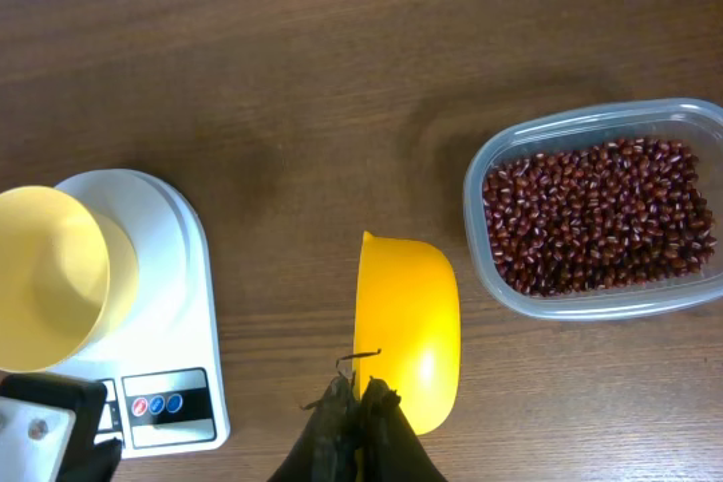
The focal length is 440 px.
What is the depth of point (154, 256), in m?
0.32
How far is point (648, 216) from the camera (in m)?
0.28
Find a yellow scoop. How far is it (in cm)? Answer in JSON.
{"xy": [427, 343], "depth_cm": 11.5}
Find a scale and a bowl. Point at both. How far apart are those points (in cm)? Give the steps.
Scale: pixel (154, 362), depth ~ 32.5 cm
Bowl: pixel (690, 119), depth ~ 25.2 cm
Gap in the image plane ~ 38.4 cm
Depth gap = 32.5 - 25.2 = 7.3 cm
Distance = sqrt(gap in the image plane**2 + depth gap**2) = sqrt(38.4**2 + 7.3**2) = 39.1 cm
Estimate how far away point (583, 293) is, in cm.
27.4
